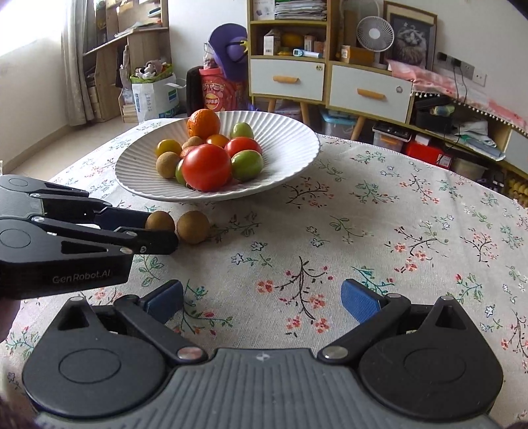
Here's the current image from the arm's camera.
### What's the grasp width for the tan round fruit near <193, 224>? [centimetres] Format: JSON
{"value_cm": 2.5}

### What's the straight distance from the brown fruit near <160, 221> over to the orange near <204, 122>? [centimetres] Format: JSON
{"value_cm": 13.9}

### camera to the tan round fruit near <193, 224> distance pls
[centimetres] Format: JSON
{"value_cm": 17.5}

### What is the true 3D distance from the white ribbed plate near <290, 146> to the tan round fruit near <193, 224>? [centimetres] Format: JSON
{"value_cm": 13.6}

